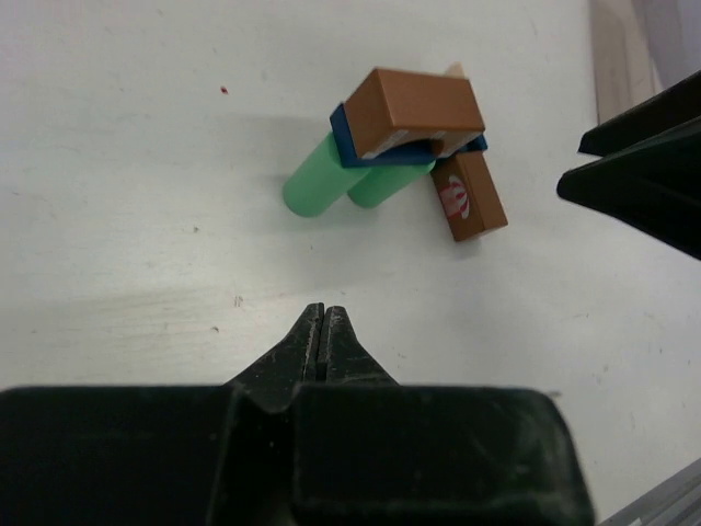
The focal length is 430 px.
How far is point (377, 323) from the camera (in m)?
0.277
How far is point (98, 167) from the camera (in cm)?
22.0
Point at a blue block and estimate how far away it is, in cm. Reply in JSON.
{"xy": [414, 152], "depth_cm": 22.3}
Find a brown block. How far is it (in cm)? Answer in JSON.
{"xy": [398, 109], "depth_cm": 18.4}
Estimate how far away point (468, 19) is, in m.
0.413
